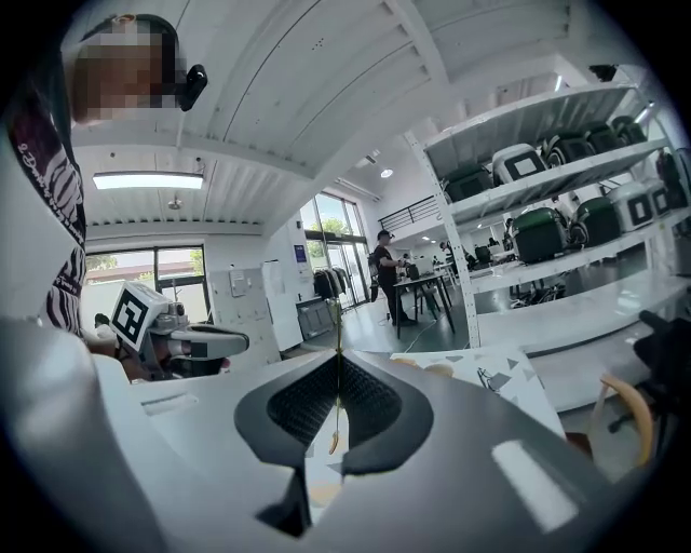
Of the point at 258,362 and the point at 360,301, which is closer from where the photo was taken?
the point at 258,362

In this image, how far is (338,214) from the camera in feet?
18.817

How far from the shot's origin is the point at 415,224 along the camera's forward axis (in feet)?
19.923

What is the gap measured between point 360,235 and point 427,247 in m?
3.187

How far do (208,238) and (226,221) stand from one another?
1.498ft

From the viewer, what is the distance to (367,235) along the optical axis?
6.418 meters

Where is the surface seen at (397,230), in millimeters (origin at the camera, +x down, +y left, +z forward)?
(-1799, -2254, 6591)

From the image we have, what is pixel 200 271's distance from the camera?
8.285 ft

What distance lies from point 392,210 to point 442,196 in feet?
21.661

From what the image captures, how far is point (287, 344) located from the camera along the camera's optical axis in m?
2.792

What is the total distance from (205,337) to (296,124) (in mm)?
1997

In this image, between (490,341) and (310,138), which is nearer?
(490,341)

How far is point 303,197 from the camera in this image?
2.339 m

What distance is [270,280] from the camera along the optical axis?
9.437 feet

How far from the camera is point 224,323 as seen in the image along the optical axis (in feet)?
6.999

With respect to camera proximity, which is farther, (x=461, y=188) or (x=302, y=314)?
(x=302, y=314)

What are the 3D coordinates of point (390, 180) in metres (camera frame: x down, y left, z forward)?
(-3.963, -1.973, 6.349)
